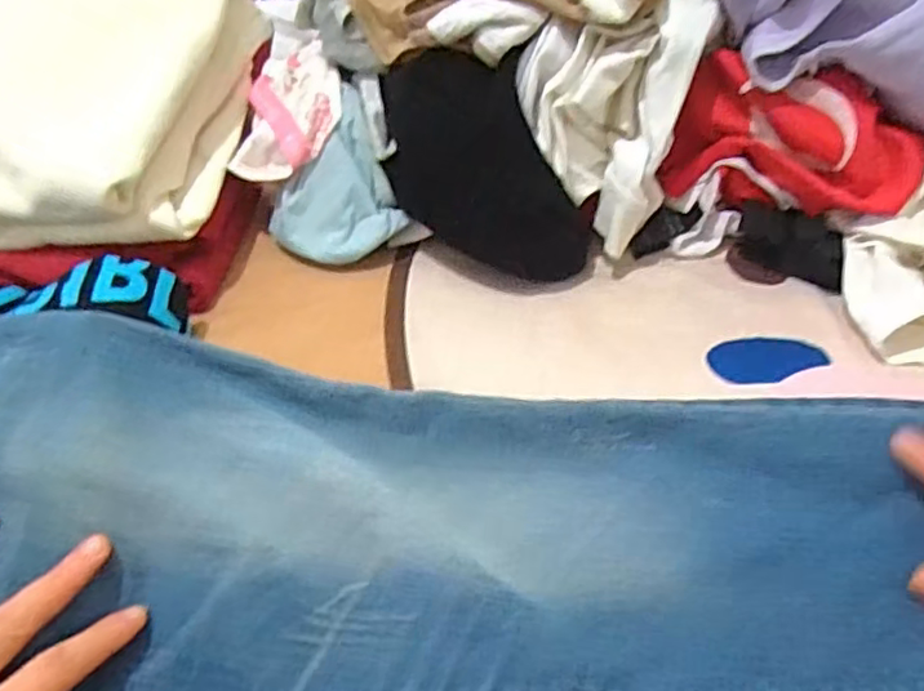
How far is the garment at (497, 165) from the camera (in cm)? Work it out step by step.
Edges: (436, 48), (531, 281)
True span ≈ 18.2 cm
Span in pixels = sqrt((531 - 436)^2 + (281 - 48)^2) = 252 px
Focal length ≈ 760 px
Distance = focal length * true span / span in pixels = 760 * 18.2 / 252 = 54.9 cm
